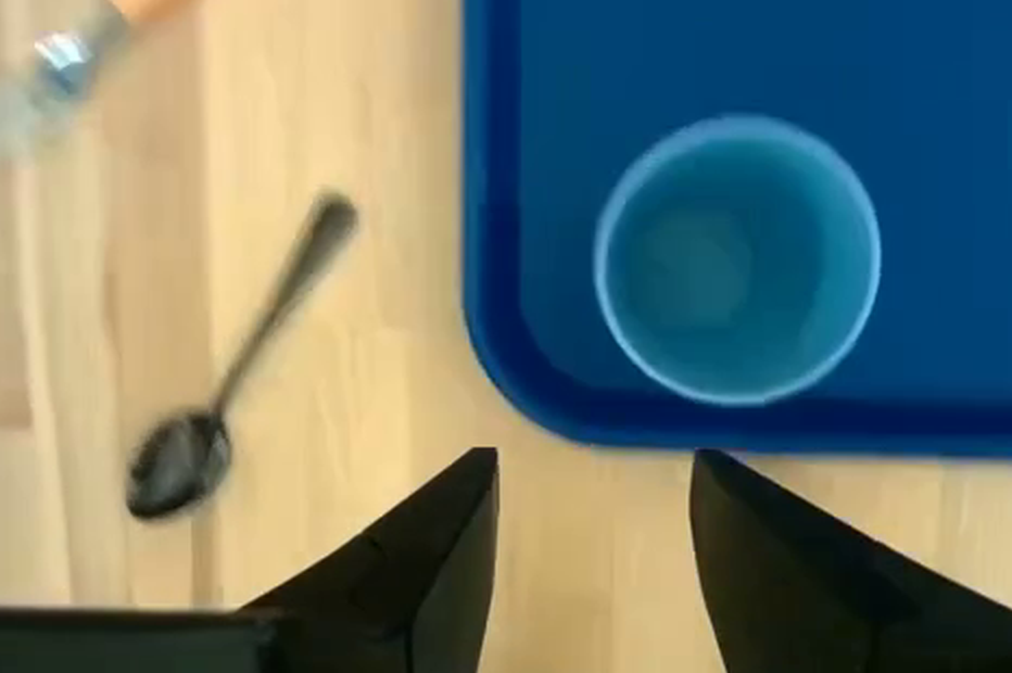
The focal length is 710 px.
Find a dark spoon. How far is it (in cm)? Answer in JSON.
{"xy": [181, 463], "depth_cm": 32.8}
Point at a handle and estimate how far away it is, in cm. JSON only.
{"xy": [335, 213], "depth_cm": 31.5}
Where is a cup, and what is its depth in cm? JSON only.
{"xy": [735, 246], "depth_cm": 30.2}
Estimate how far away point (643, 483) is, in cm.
31.8
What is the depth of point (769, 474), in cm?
31.5
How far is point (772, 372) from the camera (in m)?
0.229
